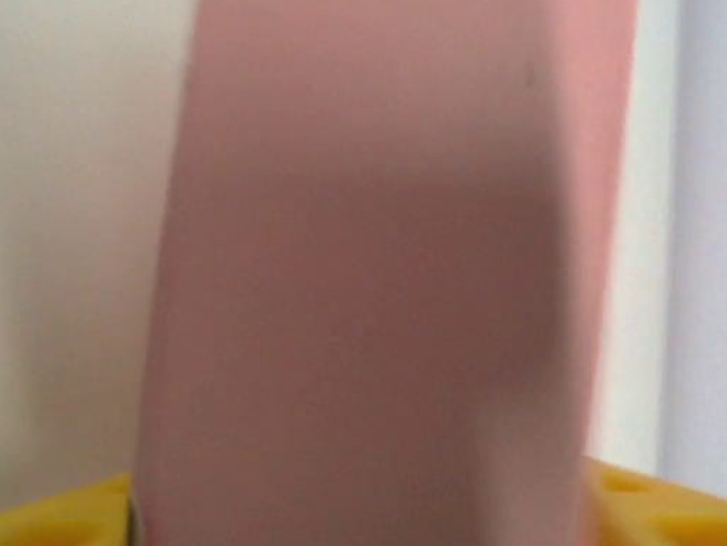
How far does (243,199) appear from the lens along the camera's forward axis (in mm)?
61

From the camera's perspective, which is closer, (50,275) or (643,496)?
(643,496)

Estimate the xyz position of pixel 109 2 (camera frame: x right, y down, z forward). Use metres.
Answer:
(-0.046, -0.049, 0.101)

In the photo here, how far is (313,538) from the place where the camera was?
0.061 metres

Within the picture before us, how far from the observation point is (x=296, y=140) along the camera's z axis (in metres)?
0.061

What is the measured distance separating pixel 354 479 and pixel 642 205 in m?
0.355

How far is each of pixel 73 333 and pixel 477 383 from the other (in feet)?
0.253

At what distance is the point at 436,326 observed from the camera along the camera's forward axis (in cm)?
6.2

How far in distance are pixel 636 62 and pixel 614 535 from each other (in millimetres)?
334

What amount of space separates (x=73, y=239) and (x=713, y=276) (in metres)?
0.486

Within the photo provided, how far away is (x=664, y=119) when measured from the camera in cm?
38.8

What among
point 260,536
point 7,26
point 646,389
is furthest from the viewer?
point 646,389

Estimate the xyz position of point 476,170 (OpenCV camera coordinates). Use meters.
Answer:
(0.013, -0.011, 0.062)

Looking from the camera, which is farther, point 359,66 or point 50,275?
point 50,275

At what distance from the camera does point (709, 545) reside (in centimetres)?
6.8

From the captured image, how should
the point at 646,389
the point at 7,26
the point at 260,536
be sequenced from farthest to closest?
the point at 646,389 > the point at 7,26 > the point at 260,536

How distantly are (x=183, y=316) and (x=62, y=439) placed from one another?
6.0 cm

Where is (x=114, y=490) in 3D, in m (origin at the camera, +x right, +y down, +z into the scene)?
(-0.034, 0.030, 0.077)

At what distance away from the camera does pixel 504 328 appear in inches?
2.46

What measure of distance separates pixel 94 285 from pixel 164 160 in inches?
1.11

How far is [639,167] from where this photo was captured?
348 millimetres

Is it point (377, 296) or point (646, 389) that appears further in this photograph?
point (646, 389)

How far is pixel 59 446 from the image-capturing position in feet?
0.336
